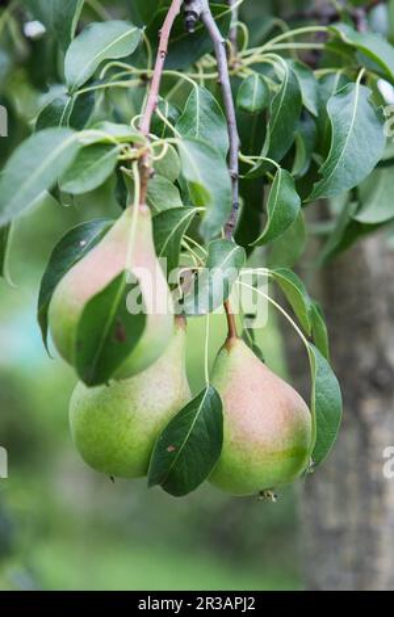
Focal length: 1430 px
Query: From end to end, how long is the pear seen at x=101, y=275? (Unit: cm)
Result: approx. 8.7 centimetres
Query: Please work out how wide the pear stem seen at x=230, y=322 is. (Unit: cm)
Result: approx. 0.4 centimetres
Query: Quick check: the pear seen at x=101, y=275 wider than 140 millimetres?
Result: no
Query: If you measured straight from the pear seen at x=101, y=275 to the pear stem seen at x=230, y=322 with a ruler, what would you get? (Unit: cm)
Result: approx. 12.5 centimetres
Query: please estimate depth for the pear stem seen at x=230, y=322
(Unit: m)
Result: approx. 0.816 metres
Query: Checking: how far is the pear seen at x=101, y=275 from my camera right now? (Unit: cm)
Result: approx. 71.3 centimetres
